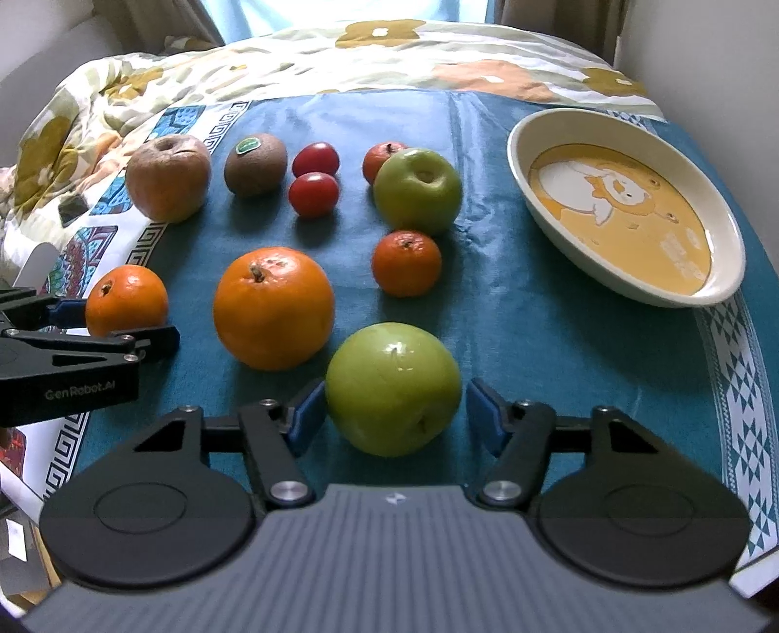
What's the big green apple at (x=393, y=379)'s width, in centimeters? Close to 5 centimeters.
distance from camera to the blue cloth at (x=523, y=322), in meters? The depth is 0.19 meters.
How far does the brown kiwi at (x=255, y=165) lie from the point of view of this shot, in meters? I'd say 0.23 meters.
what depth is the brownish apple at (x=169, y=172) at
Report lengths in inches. Close to 8 inches.
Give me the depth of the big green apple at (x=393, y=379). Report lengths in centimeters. It's about 11 centimeters away.
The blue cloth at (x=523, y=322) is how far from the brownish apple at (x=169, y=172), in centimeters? About 24 centimeters.
